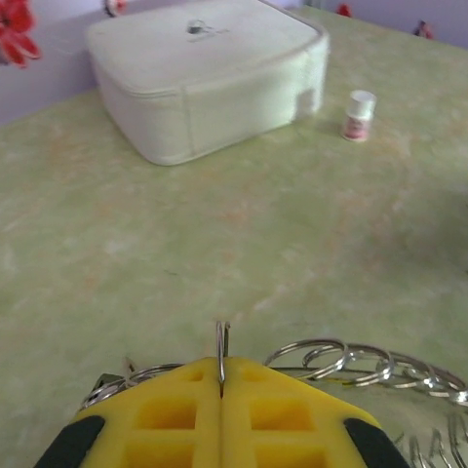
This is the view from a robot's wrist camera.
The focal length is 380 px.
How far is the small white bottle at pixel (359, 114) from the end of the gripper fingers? 401 mm in a straight line.
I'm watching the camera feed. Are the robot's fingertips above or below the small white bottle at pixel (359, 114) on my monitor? In the shot, the robot's fingertips are below the small white bottle at pixel (359, 114).
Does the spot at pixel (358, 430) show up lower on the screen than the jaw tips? Yes.
